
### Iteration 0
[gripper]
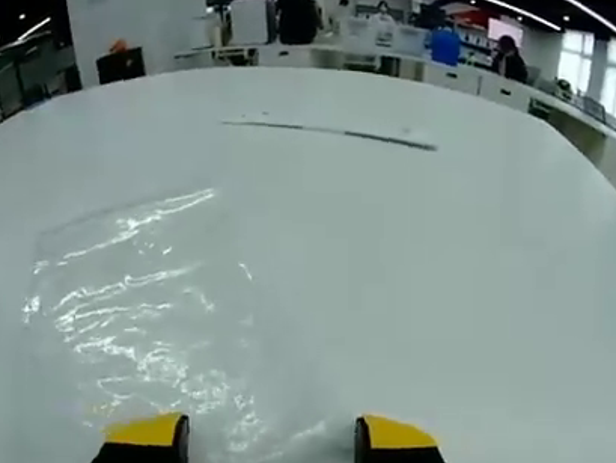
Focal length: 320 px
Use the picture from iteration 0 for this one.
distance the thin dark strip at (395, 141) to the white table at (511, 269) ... 24.5 cm

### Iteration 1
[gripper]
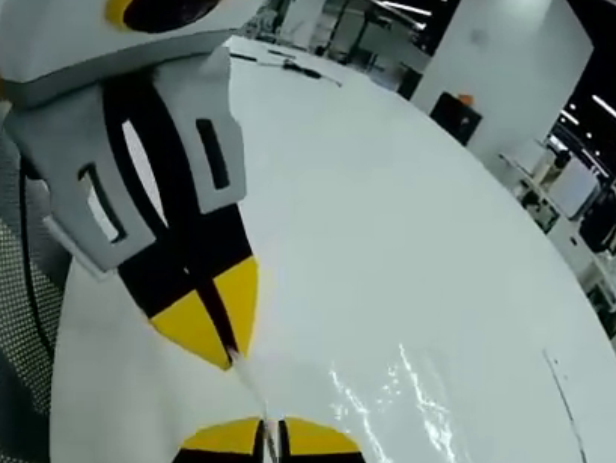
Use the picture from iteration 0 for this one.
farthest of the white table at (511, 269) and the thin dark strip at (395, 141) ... the thin dark strip

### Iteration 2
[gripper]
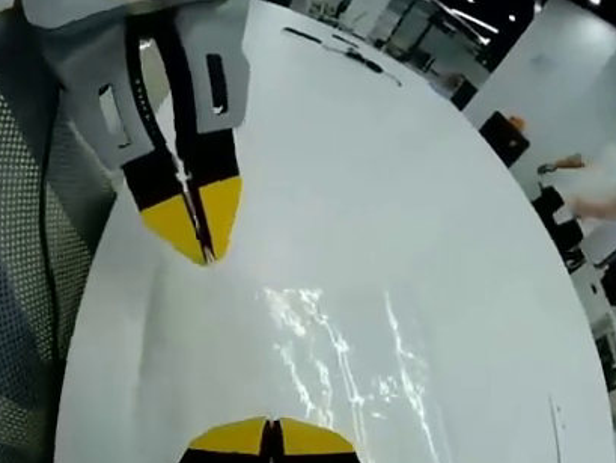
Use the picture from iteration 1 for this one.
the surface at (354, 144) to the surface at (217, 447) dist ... 62.2 cm
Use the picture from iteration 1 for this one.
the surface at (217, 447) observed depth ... 7.3 cm

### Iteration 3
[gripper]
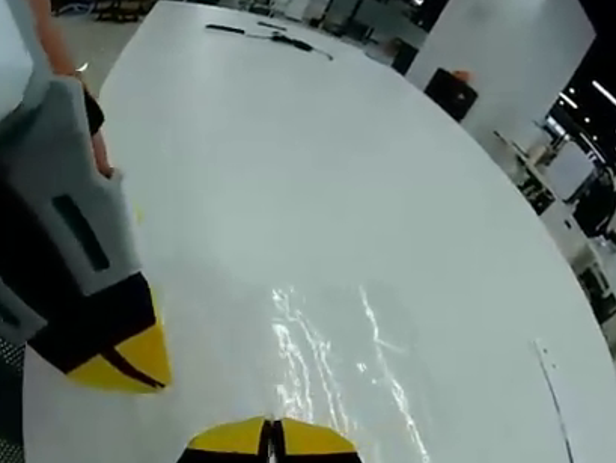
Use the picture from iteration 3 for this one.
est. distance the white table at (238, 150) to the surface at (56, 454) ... 35.3 cm
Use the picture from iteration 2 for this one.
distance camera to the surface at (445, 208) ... 50.1 cm
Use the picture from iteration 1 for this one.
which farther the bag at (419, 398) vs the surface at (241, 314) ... the bag at (419, 398)
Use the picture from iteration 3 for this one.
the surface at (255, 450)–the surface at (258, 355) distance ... 13.8 cm
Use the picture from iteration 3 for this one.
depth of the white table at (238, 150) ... 37.0 cm
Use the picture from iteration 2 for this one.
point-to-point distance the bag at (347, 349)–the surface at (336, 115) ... 40.8 cm
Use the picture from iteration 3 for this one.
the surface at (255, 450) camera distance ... 7.4 cm
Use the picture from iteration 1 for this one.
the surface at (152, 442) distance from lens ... 13.6 cm
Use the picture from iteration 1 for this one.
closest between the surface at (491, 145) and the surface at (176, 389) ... the surface at (176, 389)
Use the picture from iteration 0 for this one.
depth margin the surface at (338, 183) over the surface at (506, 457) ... 19.1 cm
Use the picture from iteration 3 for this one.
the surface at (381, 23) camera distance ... 386.6 cm
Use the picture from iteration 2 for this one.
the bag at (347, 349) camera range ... 23.2 cm
